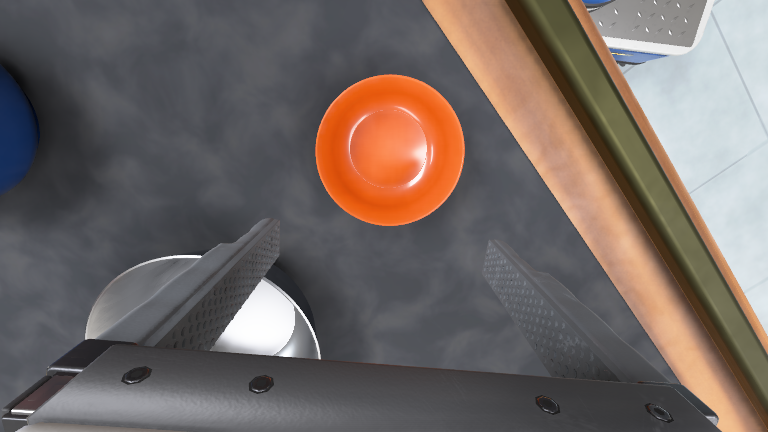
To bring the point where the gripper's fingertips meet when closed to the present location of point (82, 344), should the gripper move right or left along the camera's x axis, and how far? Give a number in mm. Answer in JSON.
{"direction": "left", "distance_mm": 76}

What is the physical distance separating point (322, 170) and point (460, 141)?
0.357 ft

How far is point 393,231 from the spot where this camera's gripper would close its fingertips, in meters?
0.116

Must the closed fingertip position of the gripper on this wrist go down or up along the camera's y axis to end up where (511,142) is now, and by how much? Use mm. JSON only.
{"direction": "up", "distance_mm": 87}

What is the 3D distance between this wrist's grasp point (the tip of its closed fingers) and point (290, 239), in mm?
147

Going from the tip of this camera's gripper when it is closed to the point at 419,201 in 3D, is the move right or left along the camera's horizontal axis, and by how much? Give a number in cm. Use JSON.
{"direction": "right", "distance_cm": 3.1}

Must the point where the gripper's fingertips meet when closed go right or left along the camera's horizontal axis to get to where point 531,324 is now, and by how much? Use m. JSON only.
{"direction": "right", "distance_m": 0.065}

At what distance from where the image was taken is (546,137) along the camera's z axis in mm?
309

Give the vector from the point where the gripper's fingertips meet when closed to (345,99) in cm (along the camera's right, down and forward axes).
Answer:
(-2.9, -10.7, 4.2)

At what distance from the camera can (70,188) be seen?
0.305 m

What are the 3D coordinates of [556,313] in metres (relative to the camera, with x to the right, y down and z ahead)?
(0.067, 0.038, 0.128)

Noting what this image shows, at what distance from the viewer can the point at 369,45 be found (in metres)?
0.277

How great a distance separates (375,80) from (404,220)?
0.109 m

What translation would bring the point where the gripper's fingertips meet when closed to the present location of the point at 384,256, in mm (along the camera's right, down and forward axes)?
(1, 21, 123)

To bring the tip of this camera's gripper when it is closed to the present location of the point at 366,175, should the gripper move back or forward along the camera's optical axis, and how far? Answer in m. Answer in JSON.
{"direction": "forward", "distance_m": 0.093}

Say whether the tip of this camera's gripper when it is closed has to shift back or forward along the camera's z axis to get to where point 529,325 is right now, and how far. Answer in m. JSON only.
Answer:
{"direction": "back", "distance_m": 0.061}

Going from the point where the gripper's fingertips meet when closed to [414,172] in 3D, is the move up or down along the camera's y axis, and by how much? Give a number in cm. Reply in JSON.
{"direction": "up", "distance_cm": 5.9}

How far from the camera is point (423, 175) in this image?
0.977 feet

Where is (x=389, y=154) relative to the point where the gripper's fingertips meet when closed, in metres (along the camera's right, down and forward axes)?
(0.005, -0.075, 0.088)

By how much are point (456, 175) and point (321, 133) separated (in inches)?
4.29
